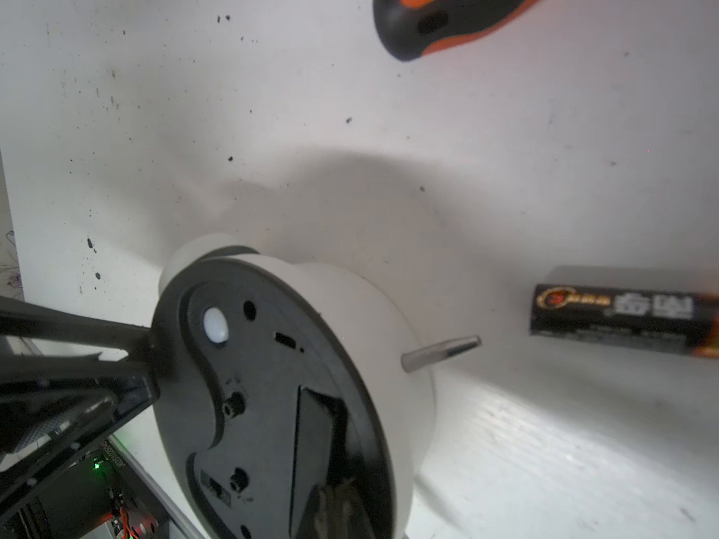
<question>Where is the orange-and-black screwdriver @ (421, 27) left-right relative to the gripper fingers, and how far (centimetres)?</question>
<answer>right: 2.4 centimetres</answer>
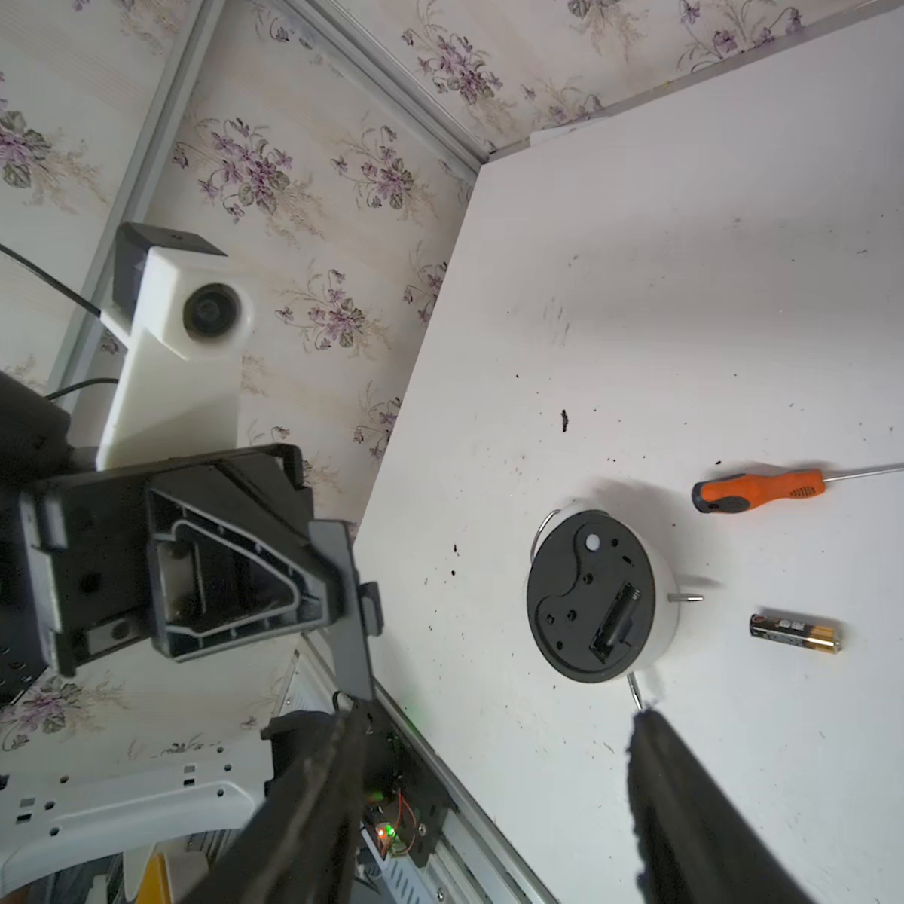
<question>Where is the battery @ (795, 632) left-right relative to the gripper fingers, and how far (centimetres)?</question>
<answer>right: 19.6 centimetres</answer>
